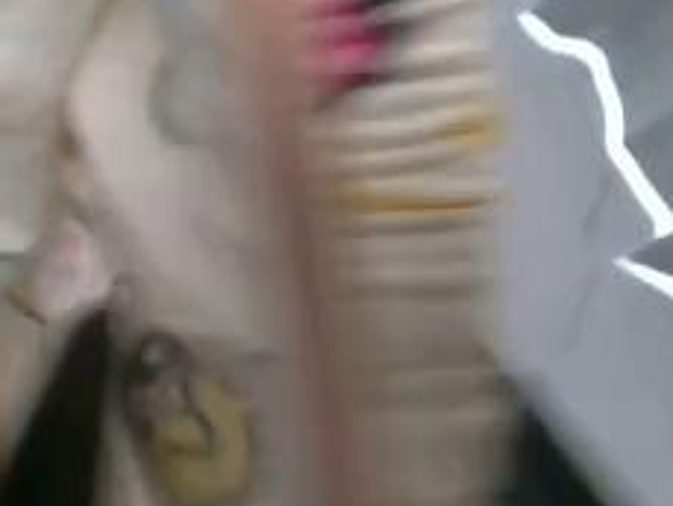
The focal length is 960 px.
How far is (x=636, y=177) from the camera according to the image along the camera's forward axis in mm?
1556

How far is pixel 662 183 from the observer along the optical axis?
153.2 cm

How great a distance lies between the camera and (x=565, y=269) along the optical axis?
4.744 feet

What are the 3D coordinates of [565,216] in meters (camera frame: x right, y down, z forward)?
(0.329, -0.051, 1.484)

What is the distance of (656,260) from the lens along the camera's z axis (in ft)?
4.911

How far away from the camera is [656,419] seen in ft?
4.662

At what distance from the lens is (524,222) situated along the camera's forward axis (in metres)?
1.435

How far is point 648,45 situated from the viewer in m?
1.534

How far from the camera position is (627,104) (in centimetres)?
157.5

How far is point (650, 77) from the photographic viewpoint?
60.46 inches
